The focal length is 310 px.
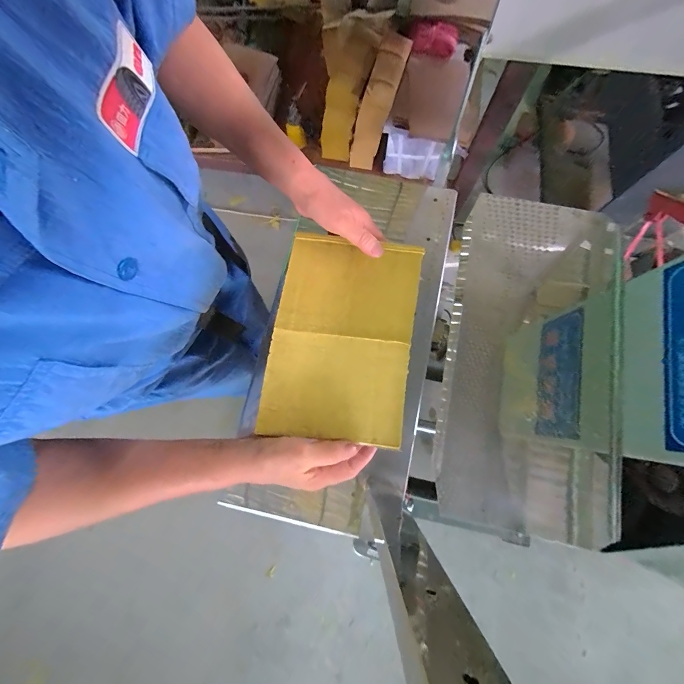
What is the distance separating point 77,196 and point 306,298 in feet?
0.760

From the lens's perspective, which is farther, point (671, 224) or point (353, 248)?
point (671, 224)

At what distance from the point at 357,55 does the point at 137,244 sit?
103.3 centimetres

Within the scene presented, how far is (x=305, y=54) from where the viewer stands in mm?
1129

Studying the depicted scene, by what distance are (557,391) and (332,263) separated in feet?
1.703

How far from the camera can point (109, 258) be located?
20.4cm

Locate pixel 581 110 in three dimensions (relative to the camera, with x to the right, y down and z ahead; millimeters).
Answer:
(940, -910, 1217)

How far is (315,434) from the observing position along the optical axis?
0.343 meters

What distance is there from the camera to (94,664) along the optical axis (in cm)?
116.9

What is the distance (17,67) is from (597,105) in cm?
169.8

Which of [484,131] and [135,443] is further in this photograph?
[484,131]

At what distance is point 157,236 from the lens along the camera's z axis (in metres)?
0.228

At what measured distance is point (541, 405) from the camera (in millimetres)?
621

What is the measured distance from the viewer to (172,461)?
311 mm

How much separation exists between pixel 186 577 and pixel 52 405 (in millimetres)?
1798

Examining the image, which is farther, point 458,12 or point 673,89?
point 673,89

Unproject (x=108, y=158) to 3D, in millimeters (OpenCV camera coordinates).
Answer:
(-135, -107, 180)

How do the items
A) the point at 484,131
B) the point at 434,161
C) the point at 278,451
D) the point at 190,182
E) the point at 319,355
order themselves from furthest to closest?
the point at 434,161 > the point at 484,131 > the point at 319,355 > the point at 278,451 > the point at 190,182

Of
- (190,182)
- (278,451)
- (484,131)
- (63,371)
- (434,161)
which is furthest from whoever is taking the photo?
(434,161)

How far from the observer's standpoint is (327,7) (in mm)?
1006

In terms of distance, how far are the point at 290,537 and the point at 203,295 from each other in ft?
3.787

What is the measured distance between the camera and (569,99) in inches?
48.06

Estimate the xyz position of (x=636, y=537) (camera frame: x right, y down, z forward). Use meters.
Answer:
(0.465, 0.310, 0.490)
